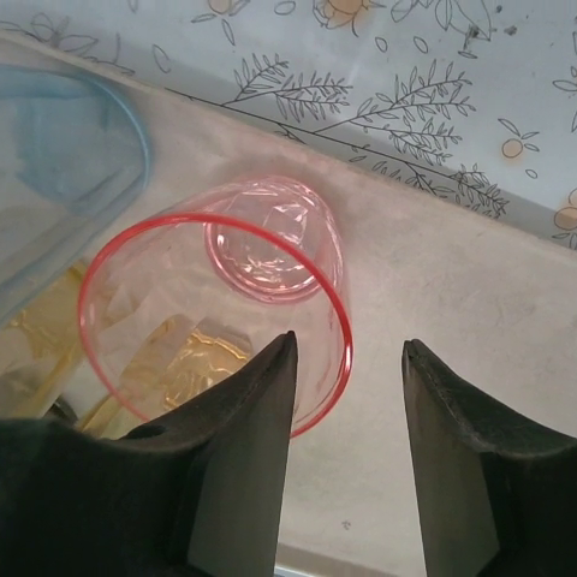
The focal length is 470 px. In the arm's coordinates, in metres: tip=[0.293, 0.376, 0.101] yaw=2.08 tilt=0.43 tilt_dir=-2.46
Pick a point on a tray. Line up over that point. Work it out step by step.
Tray: at (572, 339)
Going straight down, the gripper lands at: (365, 252)
Gap right in the image: about 0.107 m
Gap up in the image: about -0.045 m
Image right, in the arm's axes = (cos(yaw), sin(yaw)) = (cos(2.08), sin(2.08)) = (-0.487, 0.873)
Image up, in the arm's axes = (-sin(yaw), cos(yaw)) = (-0.873, -0.487)
Move = gap right * image right + gap up * image up = 0.107 * (-0.487, 0.873) + (-0.045) * (-0.873, -0.487) = (-0.013, 0.115) m
New position = tip + move = (0.293, 0.376) + (-0.013, 0.115) = (0.280, 0.491) m
Distance to move = sqrt((-0.013)^2 + 0.115^2) = 0.116 m
Already lined up (within 0.02 m)? 0.116 >= 0.02, so no
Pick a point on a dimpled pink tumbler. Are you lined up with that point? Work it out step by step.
Dimpled pink tumbler: at (192, 289)
Going straight down, the gripper lands at: (365, 252)
Gap right in the image: about -0.086 m
Gap up in the image: about -0.022 m
Image right, in the arm's axes = (cos(yaw), sin(yaw)) = (cos(2.08), sin(2.08)) = (-0.487, 0.873)
Image up, in the arm's axes = (-sin(yaw), cos(yaw)) = (-0.873, -0.487)
Move = gap right * image right + gap up * image up = -0.086 * (-0.487, 0.873) + (-0.022) * (-0.873, -0.487) = (0.061, -0.064) m
New position = tip + move = (0.293, 0.376) + (0.061, -0.064) = (0.354, 0.312) m
Distance to move = sqrt(0.061^2 + (-0.064)^2) = 0.088 m
Lined up (within 0.02 m)? 0.088 >= 0.02, so no
